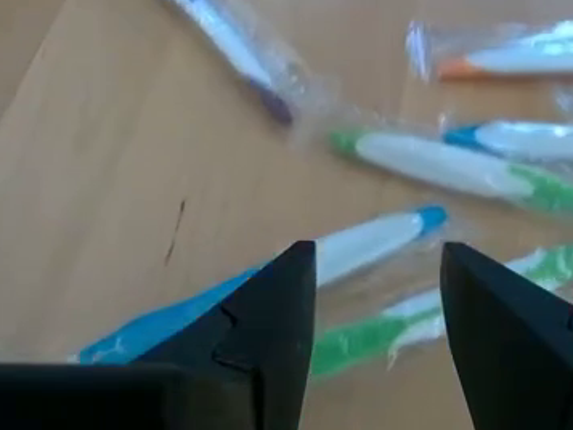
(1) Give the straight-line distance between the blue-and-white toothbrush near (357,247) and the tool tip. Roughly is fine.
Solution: around 2 in
